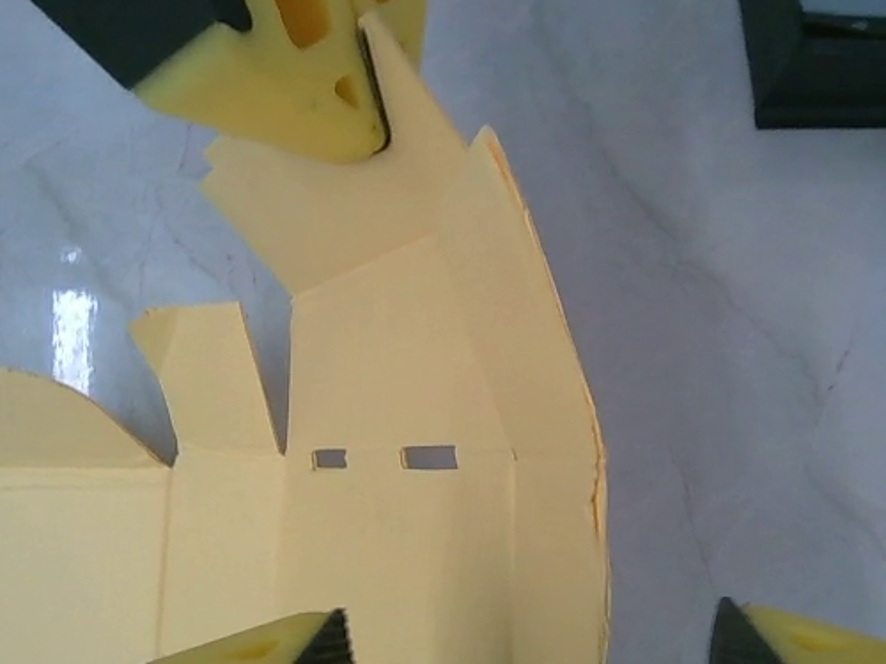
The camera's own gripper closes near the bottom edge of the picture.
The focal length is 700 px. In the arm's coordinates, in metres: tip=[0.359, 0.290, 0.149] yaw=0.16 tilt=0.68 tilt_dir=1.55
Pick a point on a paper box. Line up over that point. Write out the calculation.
Paper box: pixel (431, 503)
Going straight down, the gripper lands at: (512, 629)
Gap right in the picture ≈ -0.014 m
Gap up in the picture ≈ 0.021 m
Picture right, in the arm's axes = (cos(yaw), sin(yaw)) = (cos(0.16), sin(0.16)) = (0.987, 0.159)
Picture up, in the arm's axes = (-sin(yaw), cos(yaw)) = (-0.159, 0.987)
Move = gap right × picture right + gap up × picture up = -0.014 × (0.987, 0.159) + 0.021 × (-0.159, 0.987) = (-0.017, 0.019) m
Target = tip + move = (0.359, 0.290) + (-0.017, 0.019) = (0.342, 0.309) m
Length of the move = √((-0.017)² + 0.019²) = 0.025 m
Already lined up (within 0.02 m)? 0.025 ≥ 0.02, so no
